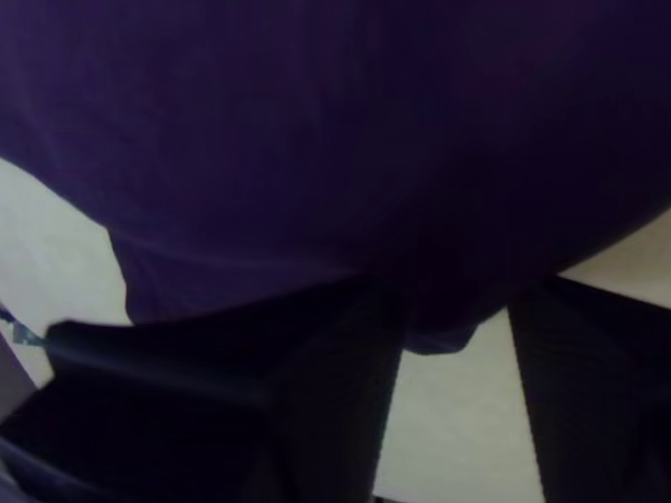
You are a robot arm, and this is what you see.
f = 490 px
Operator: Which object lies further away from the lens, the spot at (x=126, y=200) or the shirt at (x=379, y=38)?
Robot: the spot at (x=126, y=200)
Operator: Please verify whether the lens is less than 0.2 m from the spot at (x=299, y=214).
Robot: yes
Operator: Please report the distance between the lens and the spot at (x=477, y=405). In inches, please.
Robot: approx. 6.0 in
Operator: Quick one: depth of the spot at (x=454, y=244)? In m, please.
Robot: approx. 0.113 m
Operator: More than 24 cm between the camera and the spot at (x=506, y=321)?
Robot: no
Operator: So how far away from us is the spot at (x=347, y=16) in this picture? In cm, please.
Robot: approx. 10.4 cm
